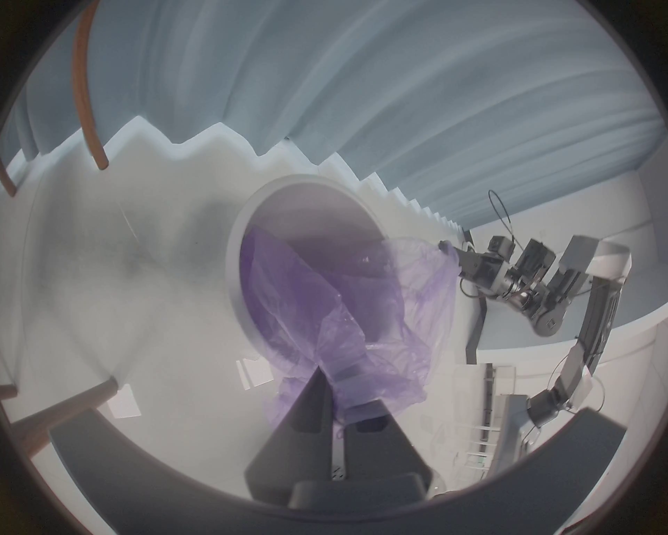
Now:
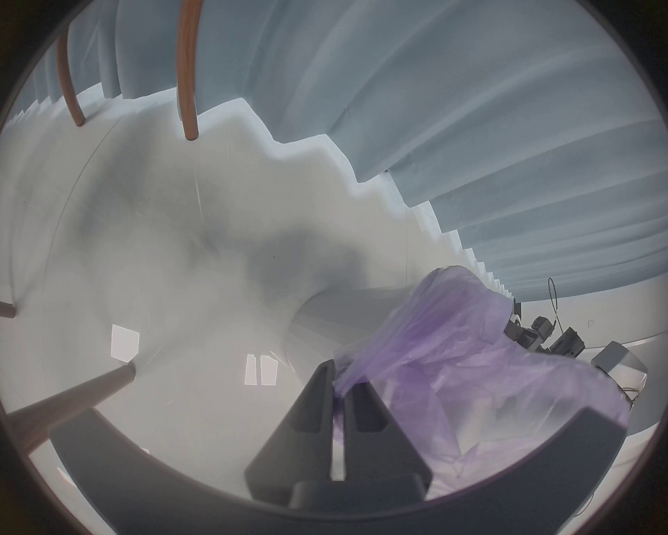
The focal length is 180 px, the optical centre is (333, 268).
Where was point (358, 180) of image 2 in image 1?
[258, 154]
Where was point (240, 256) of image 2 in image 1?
[169, 252]
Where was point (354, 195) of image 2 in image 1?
[259, 169]
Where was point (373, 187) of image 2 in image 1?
[277, 156]
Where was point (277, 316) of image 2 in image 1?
[216, 294]
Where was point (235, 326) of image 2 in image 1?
[183, 313]
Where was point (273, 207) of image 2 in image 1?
[186, 201]
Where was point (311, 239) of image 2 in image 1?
[227, 218]
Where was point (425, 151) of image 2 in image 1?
[314, 109]
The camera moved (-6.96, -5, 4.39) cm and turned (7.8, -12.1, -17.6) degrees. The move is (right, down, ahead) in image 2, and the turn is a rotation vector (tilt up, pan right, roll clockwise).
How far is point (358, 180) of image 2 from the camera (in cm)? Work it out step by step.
In image 1: (258, 154)
Lens distortion: too large to triangulate
Depth by eye ≈ 39.0 cm
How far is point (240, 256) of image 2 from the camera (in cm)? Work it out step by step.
In image 1: (169, 252)
Lens distortion: too large to triangulate
Depth by eye ≈ 27.5 cm
